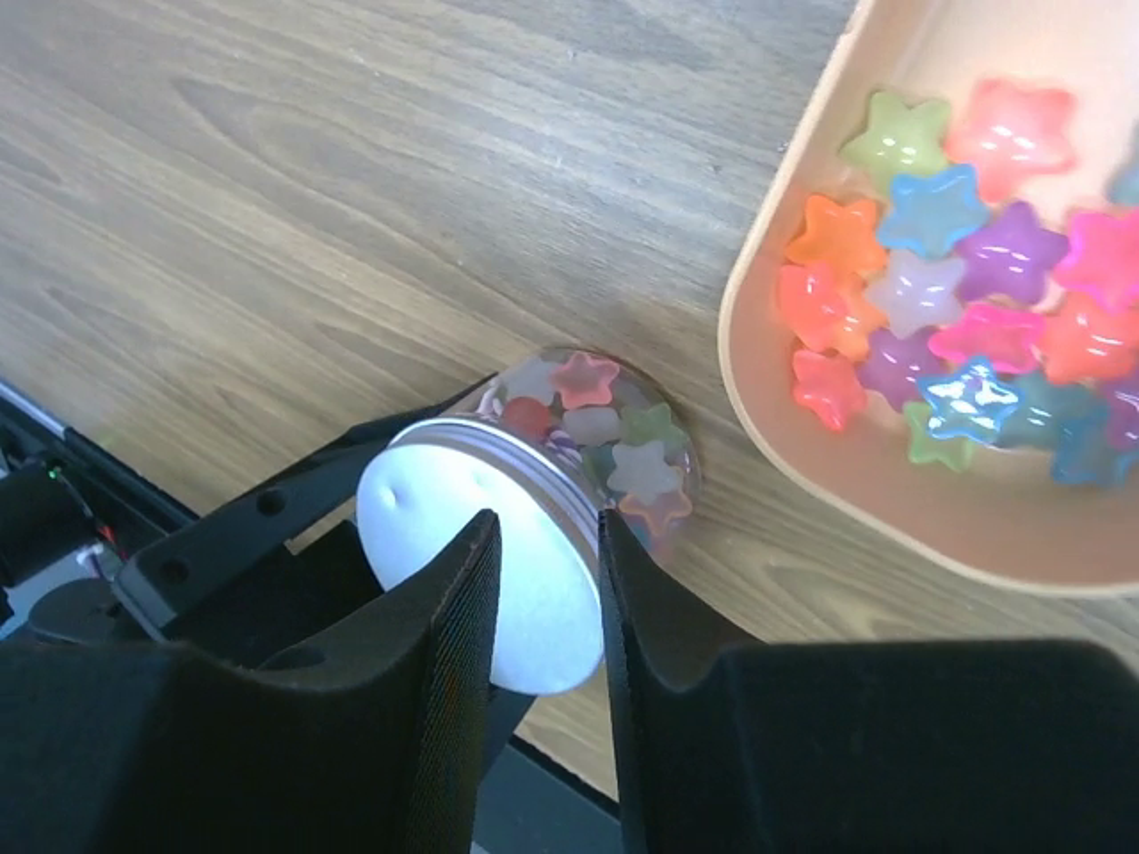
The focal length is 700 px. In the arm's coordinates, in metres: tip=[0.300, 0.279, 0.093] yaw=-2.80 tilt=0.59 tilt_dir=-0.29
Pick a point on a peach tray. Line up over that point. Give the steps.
Peach tray: at (1002, 525)
Going straight down, the gripper lands at: (677, 379)
Offset right in the picture: about 0.088 m
Offset up in the picture: about -0.005 m
Picture right, in the arm's axes = (cos(yaw), sin(yaw)) = (cos(-2.80), sin(-2.80)) = (-0.942, -0.335)
Picture up, in the arm's axes = (-sin(yaw), cos(yaw)) = (0.335, -0.942)
Move = offset right * picture right + offset up * picture up = 0.088 * (-0.942, -0.335) + (-0.005) * (0.335, -0.942) = (-0.085, -0.025) m
Goal = tip + move = (0.300, 0.279) + (-0.085, -0.025) = (0.215, 0.254) m
Length of the move = sqrt((-0.085)^2 + (-0.025)^2) = 0.089 m
Lined up before moving (within 0.02 m)? 0.089 >= 0.02, so no
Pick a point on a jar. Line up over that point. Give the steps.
Jar: at (566, 436)
Going straight down, the gripper lands at: (677, 379)
Offset right in the picture: about -0.020 m
Offset up in the picture: about -0.008 m
Picture right, in the arm's axes = (cos(yaw), sin(yaw)) = (cos(-2.80), sin(-2.80)) = (-0.942, -0.335)
Picture up, in the arm's axes = (-sin(yaw), cos(yaw)) = (0.335, -0.942)
Move = offset right * picture right + offset up * picture up = -0.020 * (-0.942, -0.335) + (-0.008) * (0.335, -0.942) = (0.016, 0.014) m
Goal = tip + move = (0.300, 0.279) + (0.016, 0.014) = (0.316, 0.293) m
Length of the move = sqrt(0.016^2 + 0.014^2) = 0.021 m
Lined up before moving (within 0.02 m)? 0.021 >= 0.02, so no
